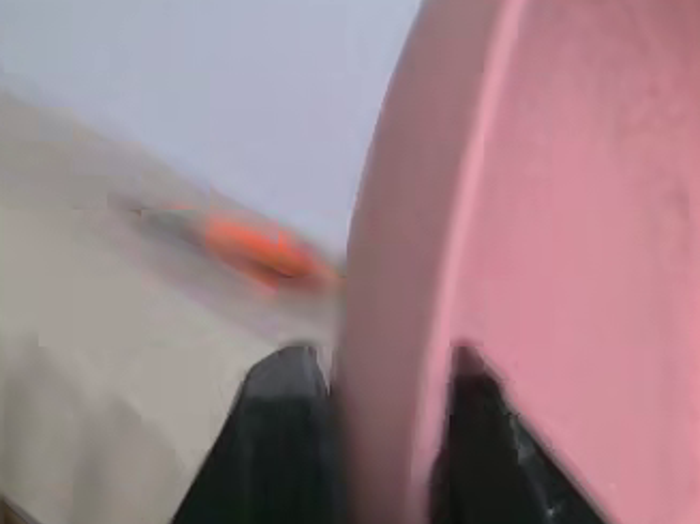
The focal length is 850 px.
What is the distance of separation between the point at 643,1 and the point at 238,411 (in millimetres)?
128

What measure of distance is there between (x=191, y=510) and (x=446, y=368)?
2.4cm

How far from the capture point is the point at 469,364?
0.254 feet

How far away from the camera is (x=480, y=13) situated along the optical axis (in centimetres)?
7.9

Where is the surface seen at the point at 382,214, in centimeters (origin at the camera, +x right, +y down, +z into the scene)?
(0.3, -0.4, 7.7)

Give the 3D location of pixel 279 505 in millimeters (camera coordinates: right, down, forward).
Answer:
(-5, 18, 63)

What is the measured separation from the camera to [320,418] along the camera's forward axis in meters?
0.070

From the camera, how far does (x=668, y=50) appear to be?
179mm

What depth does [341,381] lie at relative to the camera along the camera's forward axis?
0.246 feet

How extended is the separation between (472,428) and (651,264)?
0.426 ft

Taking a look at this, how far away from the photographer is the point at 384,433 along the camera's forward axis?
2.78 inches

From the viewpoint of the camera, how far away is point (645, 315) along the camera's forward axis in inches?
7.38

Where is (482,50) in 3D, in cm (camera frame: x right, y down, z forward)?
(1.1, -1.8, 7.5)

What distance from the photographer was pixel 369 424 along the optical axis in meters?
0.072

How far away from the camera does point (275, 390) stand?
0.239 ft
